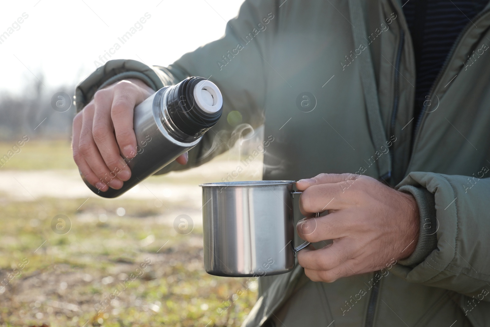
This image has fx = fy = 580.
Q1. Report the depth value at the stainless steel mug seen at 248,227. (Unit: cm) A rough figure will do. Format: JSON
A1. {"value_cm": 50}

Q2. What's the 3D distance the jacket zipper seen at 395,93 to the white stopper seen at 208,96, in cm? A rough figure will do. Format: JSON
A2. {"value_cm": 22}

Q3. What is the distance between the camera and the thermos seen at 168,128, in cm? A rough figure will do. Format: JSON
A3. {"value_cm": 54}

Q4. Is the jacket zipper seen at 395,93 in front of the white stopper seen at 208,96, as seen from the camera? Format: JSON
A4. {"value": false}

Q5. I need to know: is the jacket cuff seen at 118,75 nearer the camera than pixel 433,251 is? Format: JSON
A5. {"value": false}

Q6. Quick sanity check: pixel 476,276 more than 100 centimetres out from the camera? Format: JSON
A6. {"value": false}

